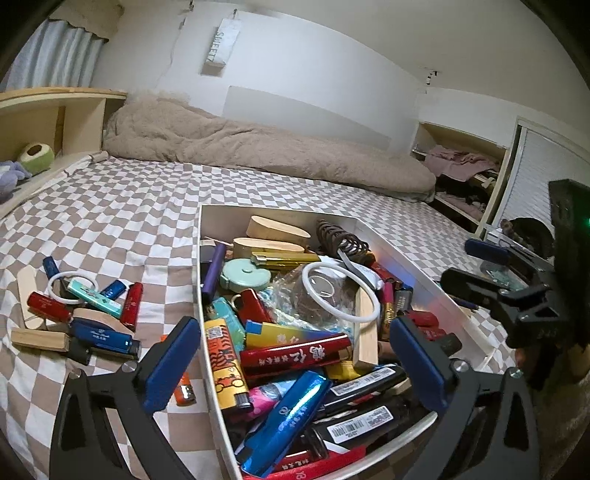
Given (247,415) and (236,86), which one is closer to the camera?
(247,415)

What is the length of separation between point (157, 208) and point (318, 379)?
51.3 cm

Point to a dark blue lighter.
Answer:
(101,335)

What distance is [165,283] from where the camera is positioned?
28.9cm

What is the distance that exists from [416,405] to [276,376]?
0.112 m

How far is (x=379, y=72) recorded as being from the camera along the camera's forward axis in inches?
42.78

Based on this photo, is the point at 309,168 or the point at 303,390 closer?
the point at 303,390

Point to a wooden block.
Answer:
[38,339]

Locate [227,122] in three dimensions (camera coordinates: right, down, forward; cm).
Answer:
(-31.6, -63.7, 94.0)

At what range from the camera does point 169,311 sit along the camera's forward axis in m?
0.248

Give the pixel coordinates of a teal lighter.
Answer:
(94, 297)

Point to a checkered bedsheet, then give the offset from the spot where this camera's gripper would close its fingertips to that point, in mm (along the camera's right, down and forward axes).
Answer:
(155,206), offset (-332, -148, 337)

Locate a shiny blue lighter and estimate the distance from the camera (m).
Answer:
(291, 413), 0.108 m

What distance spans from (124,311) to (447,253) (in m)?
0.935

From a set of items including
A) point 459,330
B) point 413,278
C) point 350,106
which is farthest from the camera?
point 350,106

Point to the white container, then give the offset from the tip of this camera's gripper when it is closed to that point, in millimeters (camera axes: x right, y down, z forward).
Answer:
[435,295], offset (179, 18, 109)

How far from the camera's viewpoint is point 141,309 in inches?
9.17

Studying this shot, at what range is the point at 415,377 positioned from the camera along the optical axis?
75mm

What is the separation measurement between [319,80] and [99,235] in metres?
1.361

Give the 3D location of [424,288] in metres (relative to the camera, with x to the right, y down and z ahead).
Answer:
(0.172, 0.046, 0.256)

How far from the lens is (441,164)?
4.068ft

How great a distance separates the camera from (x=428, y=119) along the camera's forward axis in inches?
50.42

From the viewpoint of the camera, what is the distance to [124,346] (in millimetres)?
165
